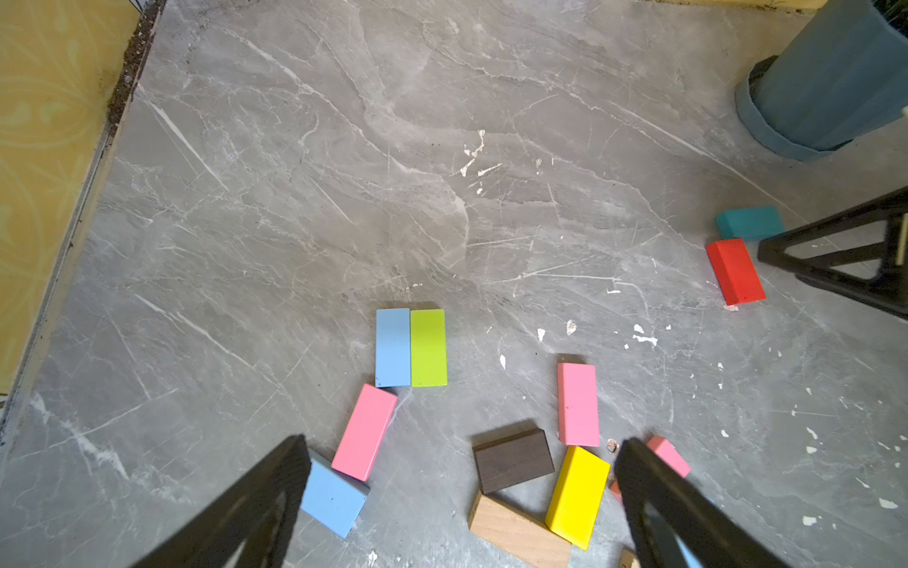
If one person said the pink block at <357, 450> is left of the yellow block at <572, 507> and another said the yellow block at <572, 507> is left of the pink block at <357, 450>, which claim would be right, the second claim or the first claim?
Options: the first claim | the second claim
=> the first claim
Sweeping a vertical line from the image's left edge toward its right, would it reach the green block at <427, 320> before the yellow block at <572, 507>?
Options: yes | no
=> yes
